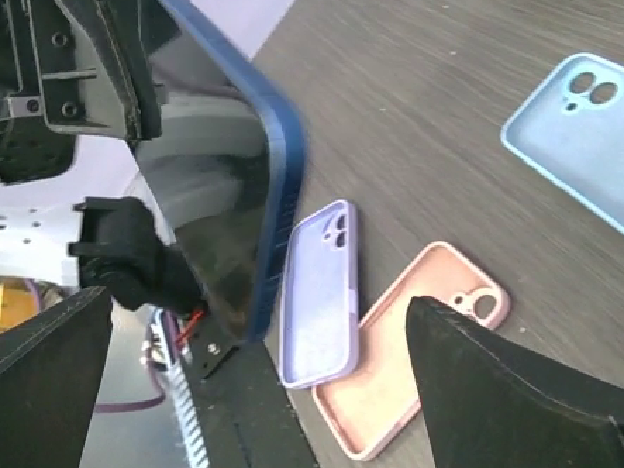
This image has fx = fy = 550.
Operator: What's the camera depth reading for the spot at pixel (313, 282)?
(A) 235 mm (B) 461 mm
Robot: B
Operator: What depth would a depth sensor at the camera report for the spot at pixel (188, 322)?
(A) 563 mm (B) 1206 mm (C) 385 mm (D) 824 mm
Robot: A
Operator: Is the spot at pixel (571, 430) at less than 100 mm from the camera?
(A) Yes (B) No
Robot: A
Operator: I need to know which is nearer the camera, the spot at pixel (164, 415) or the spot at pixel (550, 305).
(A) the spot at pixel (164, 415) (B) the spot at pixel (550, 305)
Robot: B
